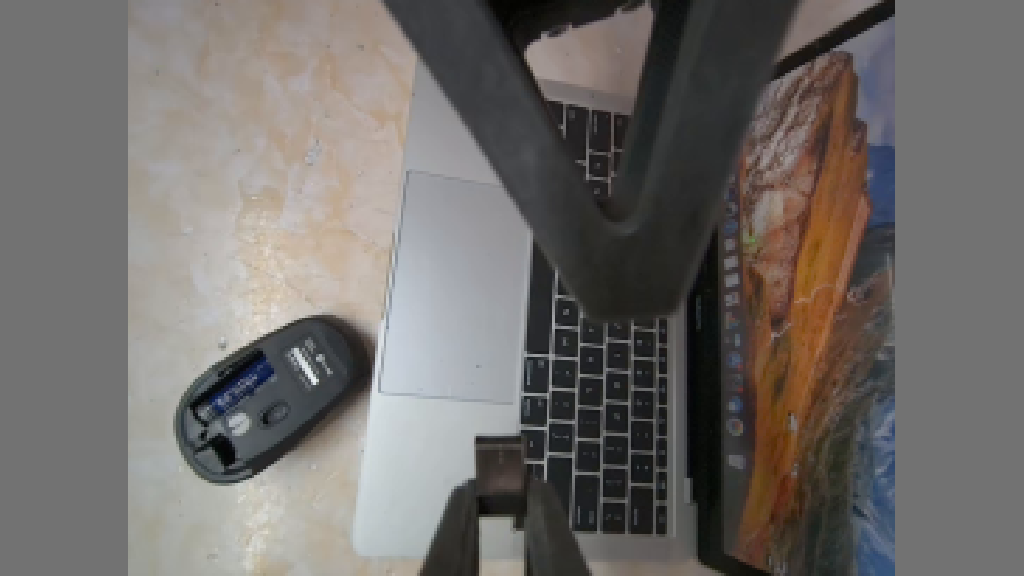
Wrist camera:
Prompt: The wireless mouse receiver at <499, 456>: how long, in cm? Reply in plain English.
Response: It measures roughly 1.9 centimetres.

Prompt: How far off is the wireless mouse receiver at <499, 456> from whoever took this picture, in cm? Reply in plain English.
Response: The depth is 8.7 centimetres.

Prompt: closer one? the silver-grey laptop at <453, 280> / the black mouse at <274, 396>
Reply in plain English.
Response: The black mouse sits closer.

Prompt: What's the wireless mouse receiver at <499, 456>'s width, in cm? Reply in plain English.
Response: About 1.2 centimetres across.

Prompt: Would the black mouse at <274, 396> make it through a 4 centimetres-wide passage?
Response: No

